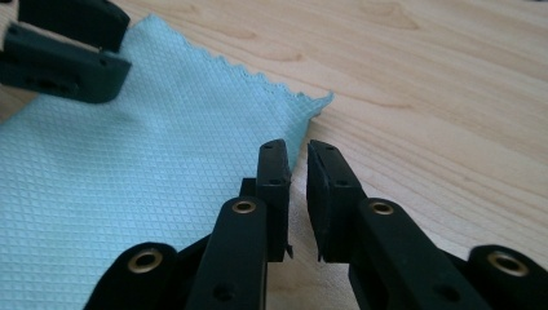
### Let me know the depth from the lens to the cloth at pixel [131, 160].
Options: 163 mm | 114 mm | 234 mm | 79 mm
114 mm

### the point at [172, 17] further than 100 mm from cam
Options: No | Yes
Yes

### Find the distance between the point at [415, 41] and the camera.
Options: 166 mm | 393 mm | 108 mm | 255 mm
166 mm

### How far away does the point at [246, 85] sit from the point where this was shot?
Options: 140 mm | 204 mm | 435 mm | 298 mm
140 mm

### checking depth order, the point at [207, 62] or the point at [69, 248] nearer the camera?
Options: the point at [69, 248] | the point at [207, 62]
the point at [69, 248]

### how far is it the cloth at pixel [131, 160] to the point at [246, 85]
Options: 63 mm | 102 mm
63 mm

